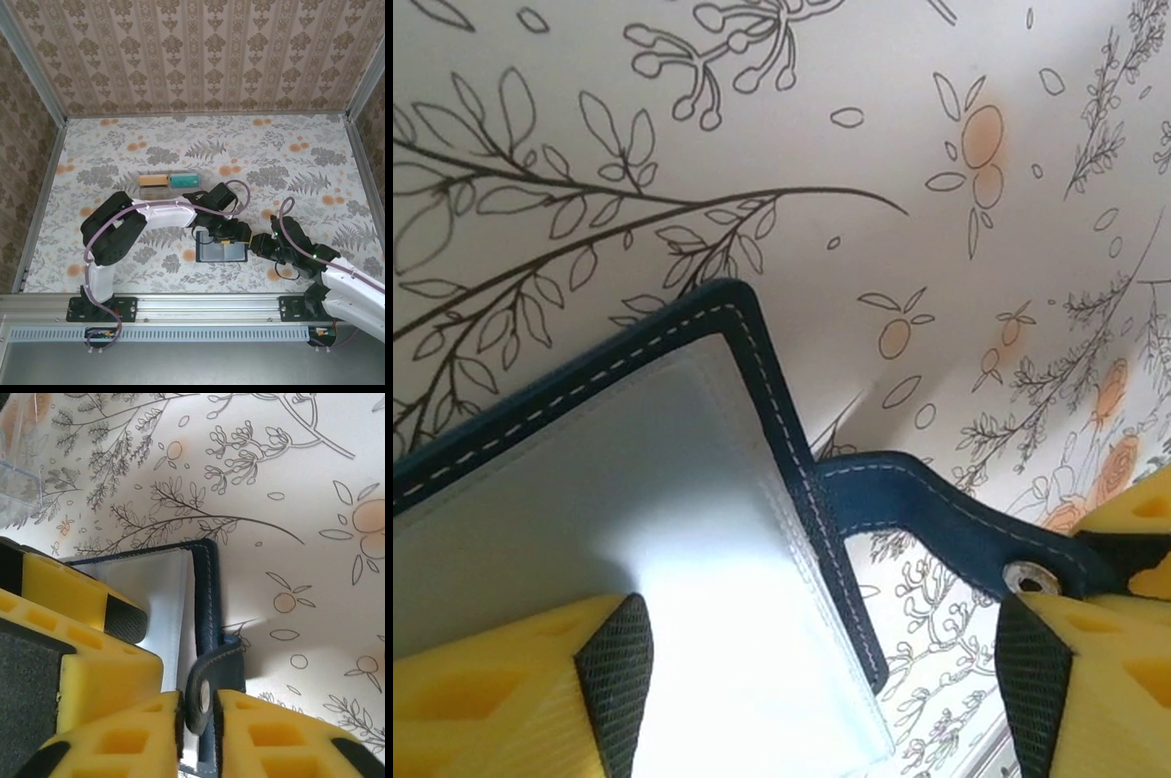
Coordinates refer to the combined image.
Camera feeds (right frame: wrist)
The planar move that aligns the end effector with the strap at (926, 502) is 0.8 inches to the right and 0.0 inches up.
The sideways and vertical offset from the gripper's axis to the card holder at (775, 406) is 0.3 inches to the left and 1.0 inches up.
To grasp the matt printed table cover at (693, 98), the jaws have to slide left.
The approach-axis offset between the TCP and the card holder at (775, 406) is 0.9 inches.
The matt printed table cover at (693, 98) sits 3.3 inches from the camera.
